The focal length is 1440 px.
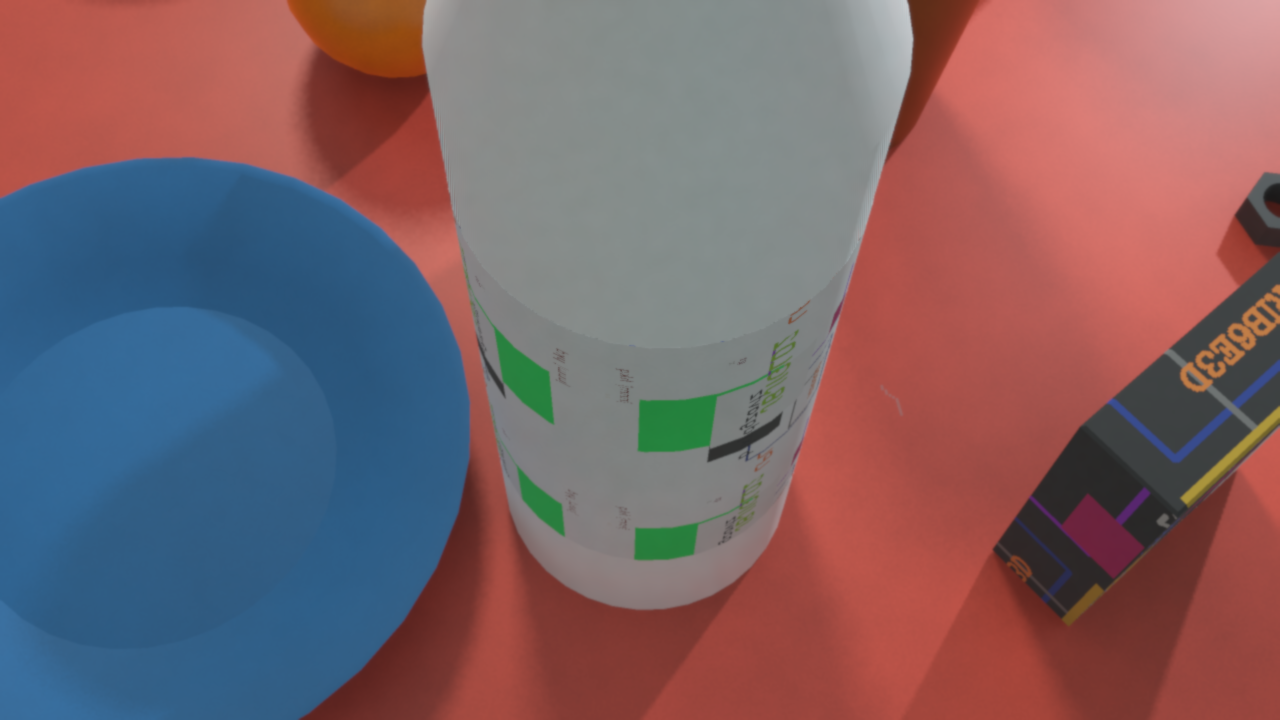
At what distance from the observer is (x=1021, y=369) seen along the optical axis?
0.406 meters

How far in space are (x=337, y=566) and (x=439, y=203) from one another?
0.384 ft

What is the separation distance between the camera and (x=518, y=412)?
0.291 m

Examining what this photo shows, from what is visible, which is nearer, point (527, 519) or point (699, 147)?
point (699, 147)

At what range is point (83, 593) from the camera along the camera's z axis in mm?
369

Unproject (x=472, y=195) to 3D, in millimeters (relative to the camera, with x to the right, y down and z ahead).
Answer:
(-26, -26, 225)

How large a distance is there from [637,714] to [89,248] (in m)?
0.199

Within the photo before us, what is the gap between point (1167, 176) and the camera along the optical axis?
17.16 inches

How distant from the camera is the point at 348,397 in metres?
0.392

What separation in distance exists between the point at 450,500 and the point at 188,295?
0.348 ft

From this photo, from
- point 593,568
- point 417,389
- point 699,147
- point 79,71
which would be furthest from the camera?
point 79,71

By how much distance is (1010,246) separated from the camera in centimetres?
42.4

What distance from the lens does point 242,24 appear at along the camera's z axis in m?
0.456

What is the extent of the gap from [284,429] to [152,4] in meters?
0.160

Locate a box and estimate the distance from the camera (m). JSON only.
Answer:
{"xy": [1153, 452], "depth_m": 0.306}

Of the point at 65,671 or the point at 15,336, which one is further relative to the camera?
the point at 15,336

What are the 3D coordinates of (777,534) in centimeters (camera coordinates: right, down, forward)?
(3.7, 4.6, 38.3)

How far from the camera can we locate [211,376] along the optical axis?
0.397 m
